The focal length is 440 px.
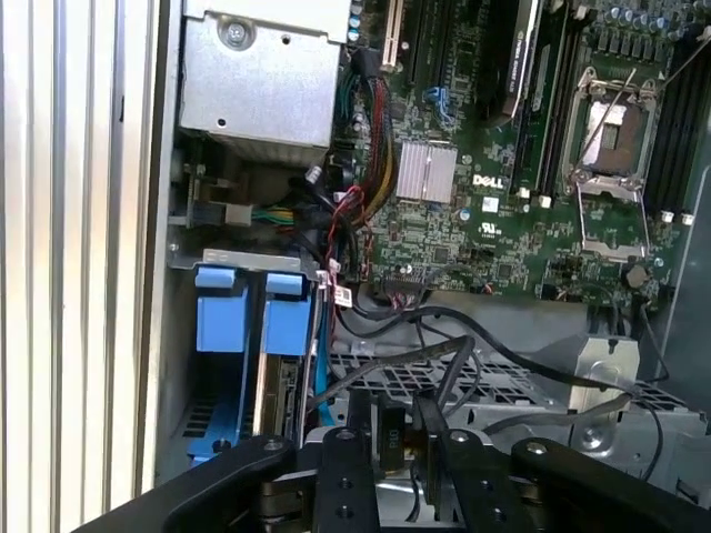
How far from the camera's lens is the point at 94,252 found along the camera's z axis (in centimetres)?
32.8

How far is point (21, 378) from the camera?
330 mm

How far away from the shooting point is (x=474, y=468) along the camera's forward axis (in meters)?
0.101

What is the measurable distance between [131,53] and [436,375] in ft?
1.074

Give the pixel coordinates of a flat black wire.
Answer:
(450, 368)

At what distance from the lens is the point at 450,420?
0.296 m

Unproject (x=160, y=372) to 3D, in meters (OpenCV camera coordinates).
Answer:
(-0.087, 0.045, 0.197)

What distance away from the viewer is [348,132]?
0.327m

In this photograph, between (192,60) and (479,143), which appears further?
(479,143)

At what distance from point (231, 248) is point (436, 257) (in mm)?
191

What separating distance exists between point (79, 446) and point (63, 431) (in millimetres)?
17

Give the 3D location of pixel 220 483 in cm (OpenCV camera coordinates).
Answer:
(-2.9, 4.6, 9.5)

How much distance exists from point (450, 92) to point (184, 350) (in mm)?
266

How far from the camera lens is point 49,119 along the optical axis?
309mm

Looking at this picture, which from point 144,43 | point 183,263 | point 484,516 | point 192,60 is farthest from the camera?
point 144,43

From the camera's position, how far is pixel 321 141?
189mm

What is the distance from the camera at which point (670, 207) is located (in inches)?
15.02

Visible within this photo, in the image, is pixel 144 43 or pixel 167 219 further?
pixel 144 43
